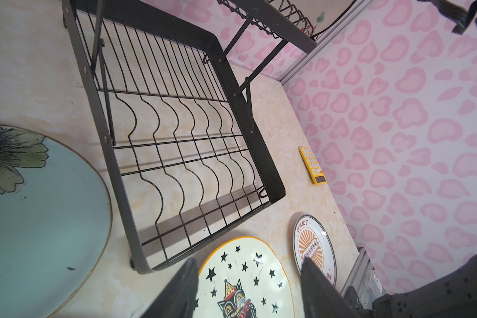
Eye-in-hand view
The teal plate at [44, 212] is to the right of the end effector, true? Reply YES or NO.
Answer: NO
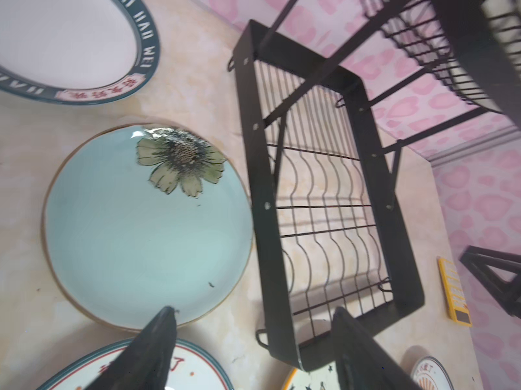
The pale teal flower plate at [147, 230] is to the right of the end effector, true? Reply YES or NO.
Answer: NO
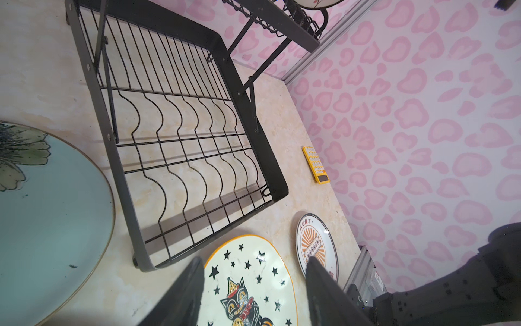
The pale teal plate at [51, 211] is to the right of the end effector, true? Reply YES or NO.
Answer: NO
